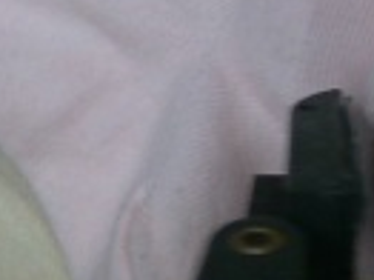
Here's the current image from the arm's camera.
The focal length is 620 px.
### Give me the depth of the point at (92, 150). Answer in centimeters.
roughly 11.7 cm

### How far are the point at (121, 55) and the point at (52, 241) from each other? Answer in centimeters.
roughly 4.4 cm

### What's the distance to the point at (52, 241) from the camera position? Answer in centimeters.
roughly 13.9 cm

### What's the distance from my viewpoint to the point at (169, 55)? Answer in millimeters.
roughly 118 mm

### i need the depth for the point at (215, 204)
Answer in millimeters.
roughly 102 mm

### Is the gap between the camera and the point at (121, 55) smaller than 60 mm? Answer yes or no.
no

